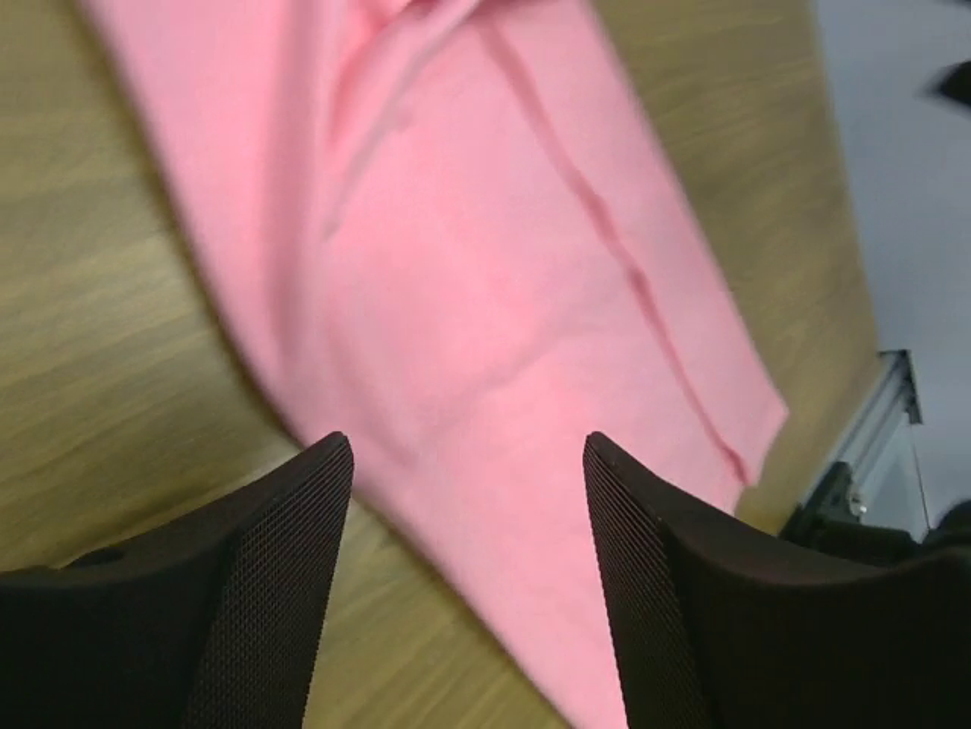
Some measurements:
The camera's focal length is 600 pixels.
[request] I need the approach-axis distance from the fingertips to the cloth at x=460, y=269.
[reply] 10 centimeters
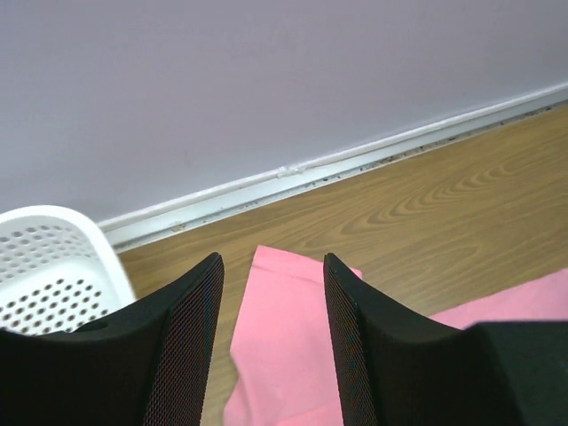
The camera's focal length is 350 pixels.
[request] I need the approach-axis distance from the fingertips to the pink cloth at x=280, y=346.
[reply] 4 centimeters
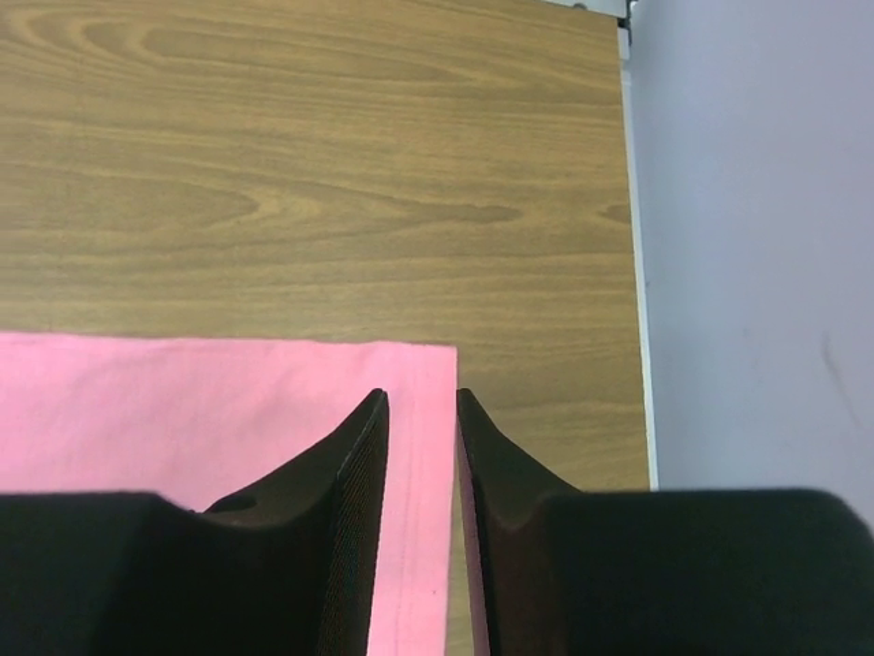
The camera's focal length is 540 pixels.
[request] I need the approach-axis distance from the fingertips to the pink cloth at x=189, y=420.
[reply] 4 centimeters
